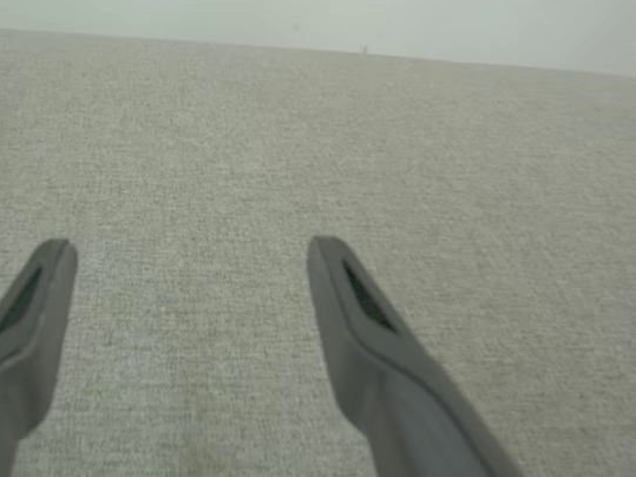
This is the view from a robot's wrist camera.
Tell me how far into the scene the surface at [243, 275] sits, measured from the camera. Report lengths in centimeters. 21.2
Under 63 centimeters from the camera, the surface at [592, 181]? Yes.
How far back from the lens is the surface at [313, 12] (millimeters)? 675
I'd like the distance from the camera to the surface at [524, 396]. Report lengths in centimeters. 21.0
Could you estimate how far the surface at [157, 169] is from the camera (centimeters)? 24.6
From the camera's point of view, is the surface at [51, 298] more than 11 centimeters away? No.
